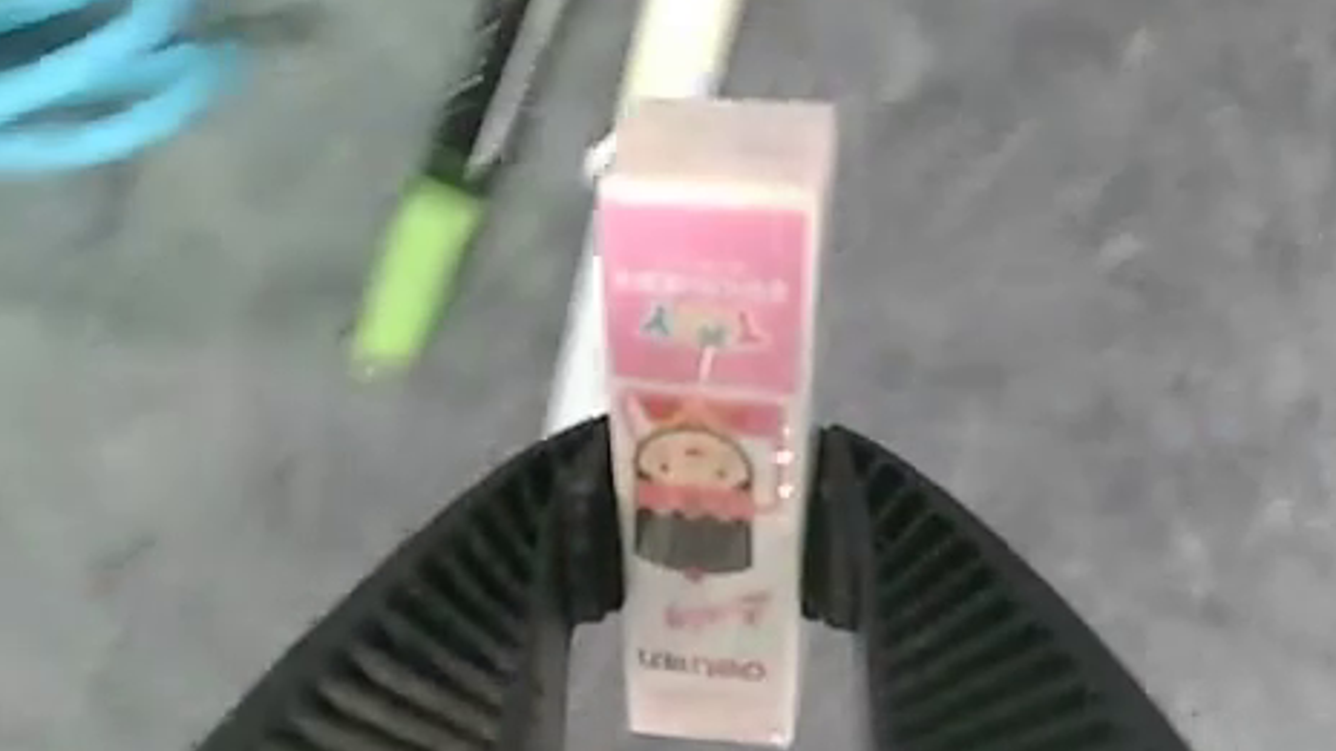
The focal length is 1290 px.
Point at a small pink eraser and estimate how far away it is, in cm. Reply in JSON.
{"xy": [715, 185], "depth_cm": 10.2}
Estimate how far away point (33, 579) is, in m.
0.199
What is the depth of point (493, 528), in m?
0.110
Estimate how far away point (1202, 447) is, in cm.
21.9
